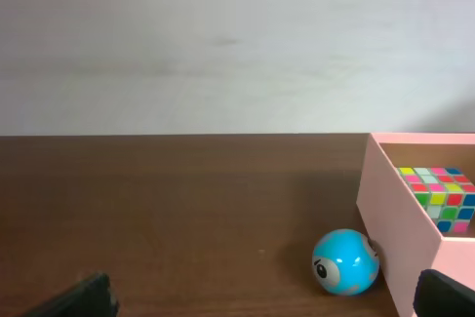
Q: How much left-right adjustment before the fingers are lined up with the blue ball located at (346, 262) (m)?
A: Relative to the jaws, the side-to-side position of the blue ball located at (346, 262) is 0.067m right.
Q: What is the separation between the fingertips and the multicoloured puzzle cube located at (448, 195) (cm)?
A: The Euclidean distance from the gripper fingertips to the multicoloured puzzle cube located at (448, 195) is 31.7cm.
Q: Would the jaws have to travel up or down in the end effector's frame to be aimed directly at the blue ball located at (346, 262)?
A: To aim directly at the blue ball located at (346, 262), the end effector must shift, in its own frame, down.
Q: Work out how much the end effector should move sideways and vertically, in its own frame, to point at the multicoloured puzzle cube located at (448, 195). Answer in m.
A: In the gripper frame, pointing the fingers straight at the multicoloured puzzle cube located at (448, 195) calls for a shift of 0.197m right and 0.098m down.
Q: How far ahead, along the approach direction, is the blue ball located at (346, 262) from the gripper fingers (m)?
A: The approach-axis offset between the TCP and the blue ball located at (346, 262) is 0.135m.
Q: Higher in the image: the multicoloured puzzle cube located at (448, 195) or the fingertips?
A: In the image, the multicoloured puzzle cube located at (448, 195) appears higher than the fingertips.
